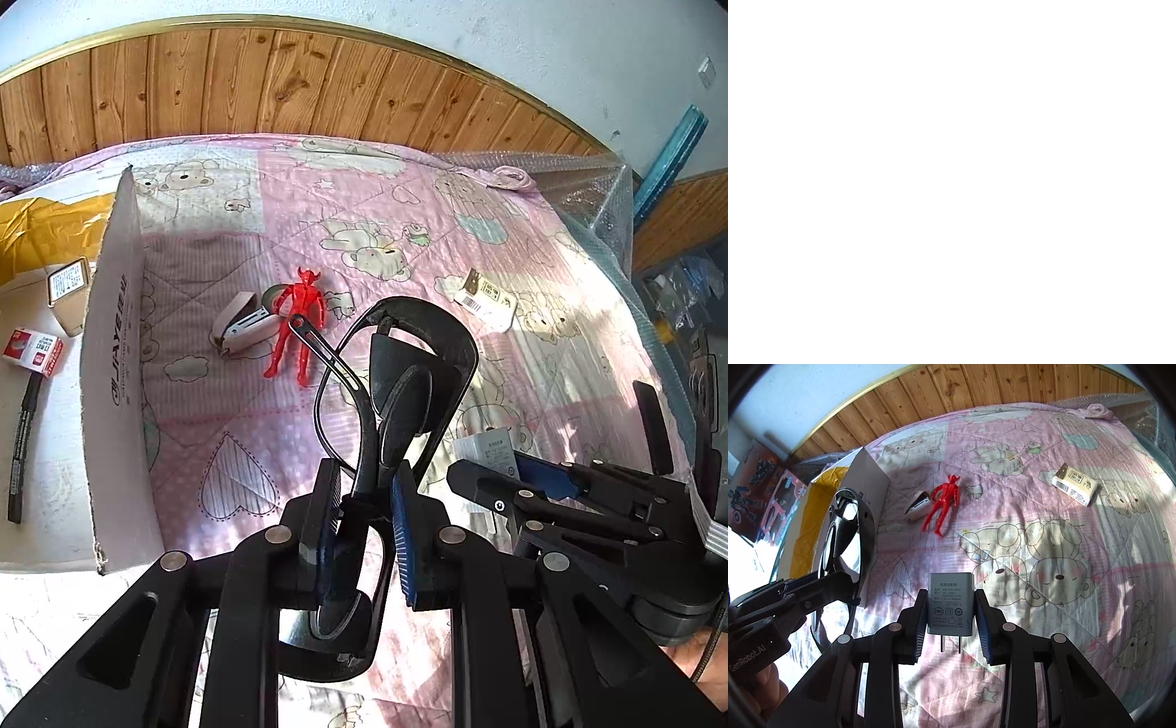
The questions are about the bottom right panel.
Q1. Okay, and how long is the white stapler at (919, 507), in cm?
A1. Around 6.4 cm long.

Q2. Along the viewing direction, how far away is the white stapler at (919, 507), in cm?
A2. About 29.3 cm.

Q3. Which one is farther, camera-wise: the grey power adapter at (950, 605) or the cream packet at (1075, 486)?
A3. The cream packet is the more distant one.

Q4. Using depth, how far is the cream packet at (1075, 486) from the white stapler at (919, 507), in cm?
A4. About 27.3 cm, straight-line.

